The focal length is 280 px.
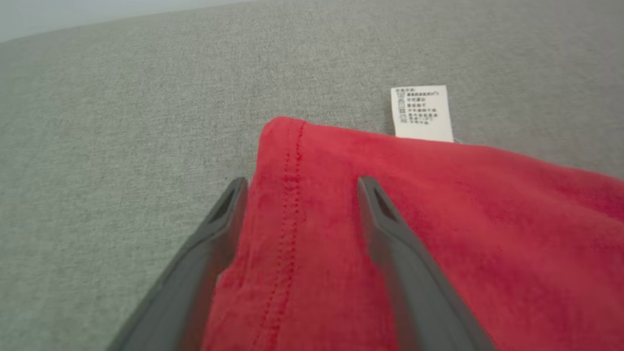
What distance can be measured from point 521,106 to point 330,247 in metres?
0.129

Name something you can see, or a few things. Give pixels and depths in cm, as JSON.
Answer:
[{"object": "garment", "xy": [446, 234], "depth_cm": 10.0}]

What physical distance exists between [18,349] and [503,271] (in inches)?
7.07

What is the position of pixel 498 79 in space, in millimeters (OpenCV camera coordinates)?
(106, -54, 155)

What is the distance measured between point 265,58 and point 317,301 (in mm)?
142

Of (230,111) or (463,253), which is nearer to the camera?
(463,253)

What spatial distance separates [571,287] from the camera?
0.090 meters

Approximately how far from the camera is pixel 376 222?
0.271 ft

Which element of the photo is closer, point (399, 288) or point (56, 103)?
point (399, 288)

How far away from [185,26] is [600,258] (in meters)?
0.261

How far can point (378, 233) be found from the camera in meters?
0.081

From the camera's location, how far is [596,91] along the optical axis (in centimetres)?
15.1

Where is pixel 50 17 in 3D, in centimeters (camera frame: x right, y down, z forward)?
(-34.3, -20.9, 32.2)

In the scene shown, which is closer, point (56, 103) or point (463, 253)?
point (463, 253)

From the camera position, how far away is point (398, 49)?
17.1cm

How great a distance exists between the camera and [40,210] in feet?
0.383

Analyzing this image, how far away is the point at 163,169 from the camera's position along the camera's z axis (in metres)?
0.126

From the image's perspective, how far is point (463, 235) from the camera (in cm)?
9.9
